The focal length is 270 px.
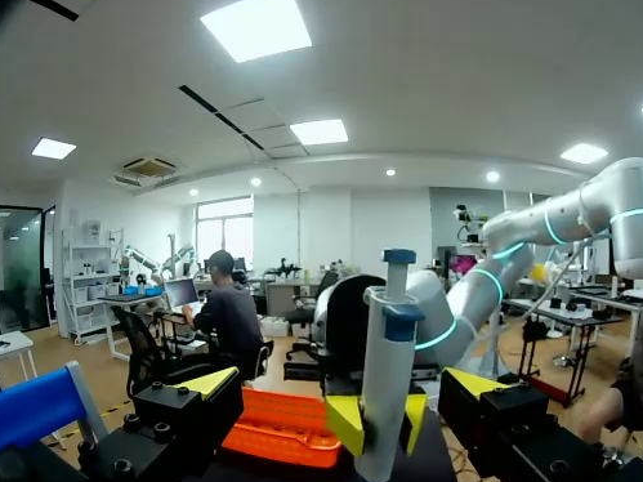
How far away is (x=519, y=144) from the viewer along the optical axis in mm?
2798

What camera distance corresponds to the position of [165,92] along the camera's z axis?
187.9 centimetres

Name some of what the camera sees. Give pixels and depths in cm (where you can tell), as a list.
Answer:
- pipette (384, 338): 12.3 cm
- tray (289, 431)

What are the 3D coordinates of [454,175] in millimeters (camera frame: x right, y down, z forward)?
(2300, -1201, 4326)

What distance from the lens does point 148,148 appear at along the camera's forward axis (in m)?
2.937

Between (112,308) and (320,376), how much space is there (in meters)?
1.458

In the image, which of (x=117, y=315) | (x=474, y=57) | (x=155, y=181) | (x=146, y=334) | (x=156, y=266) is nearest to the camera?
(x=146, y=334)

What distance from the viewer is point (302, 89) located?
221.1 cm

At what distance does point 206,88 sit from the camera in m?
1.988

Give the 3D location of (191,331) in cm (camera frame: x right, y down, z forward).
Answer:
(-153.7, 101.5, 280.8)

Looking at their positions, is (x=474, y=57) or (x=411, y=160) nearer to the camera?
(x=474, y=57)

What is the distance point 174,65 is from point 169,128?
116.0 centimetres

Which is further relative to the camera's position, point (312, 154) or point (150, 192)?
point (150, 192)

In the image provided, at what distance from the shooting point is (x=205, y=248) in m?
5.996

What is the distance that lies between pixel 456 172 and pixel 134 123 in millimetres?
4653

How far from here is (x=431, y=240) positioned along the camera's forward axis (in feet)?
16.778

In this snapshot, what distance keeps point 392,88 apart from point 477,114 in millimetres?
1023

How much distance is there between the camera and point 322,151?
3771 mm
